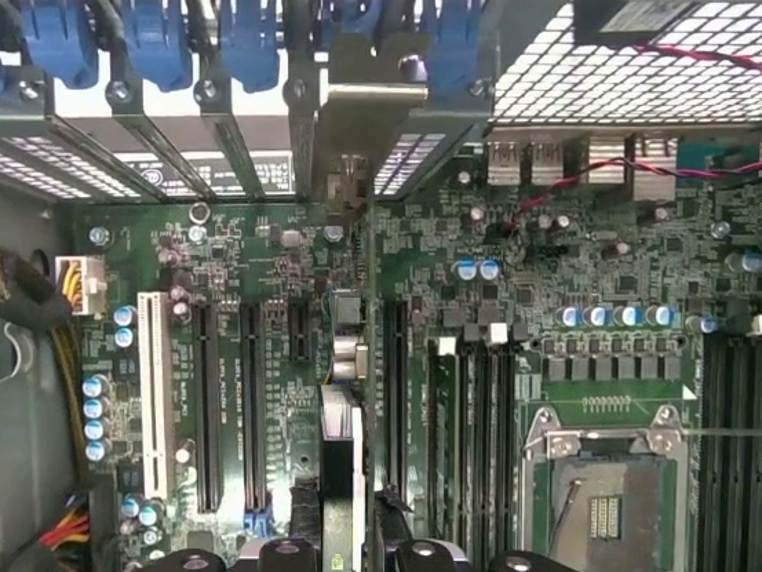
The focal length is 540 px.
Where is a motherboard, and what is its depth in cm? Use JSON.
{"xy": [543, 354], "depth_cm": 23.8}
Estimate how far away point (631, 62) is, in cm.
14.2
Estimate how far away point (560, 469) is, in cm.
23.9
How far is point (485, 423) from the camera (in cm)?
23.7
